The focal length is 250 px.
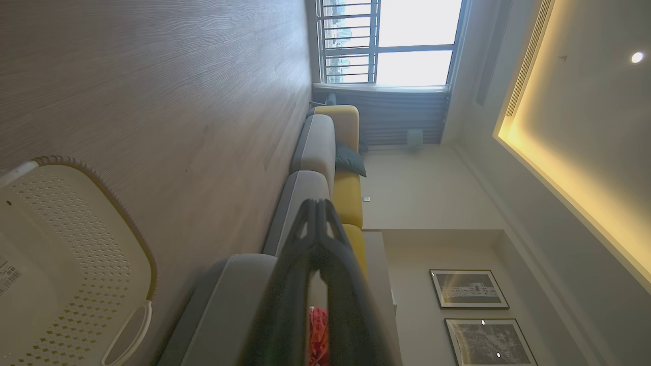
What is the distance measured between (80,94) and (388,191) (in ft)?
9.84

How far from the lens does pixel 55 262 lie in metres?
0.39

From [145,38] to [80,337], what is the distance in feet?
2.15

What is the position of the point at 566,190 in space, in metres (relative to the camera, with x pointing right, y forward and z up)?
(2.539, 2.482, -0.164)

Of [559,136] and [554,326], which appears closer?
[554,326]

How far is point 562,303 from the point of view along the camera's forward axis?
2.01 m

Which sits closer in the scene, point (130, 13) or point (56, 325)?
point (56, 325)

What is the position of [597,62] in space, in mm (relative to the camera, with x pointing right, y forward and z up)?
(2581, 2174, 1055)

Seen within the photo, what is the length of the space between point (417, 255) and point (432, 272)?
0.758 feet

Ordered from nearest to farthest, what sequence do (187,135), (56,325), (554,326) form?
(56,325) → (187,135) → (554,326)

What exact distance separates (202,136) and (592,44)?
346.7cm

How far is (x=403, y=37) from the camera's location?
3698 millimetres

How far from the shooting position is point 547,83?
2.73 metres

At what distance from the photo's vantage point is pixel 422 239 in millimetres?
2720

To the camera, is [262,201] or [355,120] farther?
[355,120]

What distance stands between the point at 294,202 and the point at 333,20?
9.853 ft

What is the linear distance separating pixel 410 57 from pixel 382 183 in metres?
2.15

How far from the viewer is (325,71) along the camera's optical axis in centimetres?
377.4

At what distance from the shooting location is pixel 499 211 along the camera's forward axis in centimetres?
288.2

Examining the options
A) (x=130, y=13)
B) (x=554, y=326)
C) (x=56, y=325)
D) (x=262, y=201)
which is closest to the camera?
(x=56, y=325)

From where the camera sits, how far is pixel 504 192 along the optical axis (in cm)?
307.6

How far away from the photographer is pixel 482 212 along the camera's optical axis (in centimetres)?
285.7

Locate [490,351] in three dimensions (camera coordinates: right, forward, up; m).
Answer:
(1.395, 1.985, -1.473)
